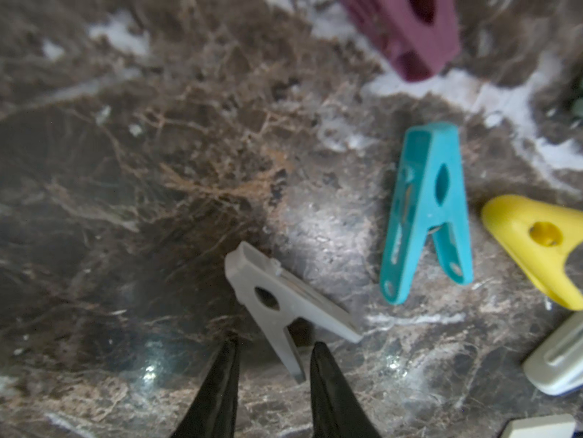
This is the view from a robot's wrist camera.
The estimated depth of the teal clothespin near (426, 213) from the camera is 8 cm.
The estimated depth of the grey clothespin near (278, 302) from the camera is 8 cm.
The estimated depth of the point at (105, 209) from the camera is 7 cm.
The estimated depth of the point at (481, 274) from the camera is 11 cm.
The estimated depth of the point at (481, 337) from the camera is 12 cm.
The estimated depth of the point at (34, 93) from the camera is 6 cm.
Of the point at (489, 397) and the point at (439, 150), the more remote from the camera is the point at (489, 397).
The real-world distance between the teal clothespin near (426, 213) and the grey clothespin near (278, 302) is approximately 5 cm.
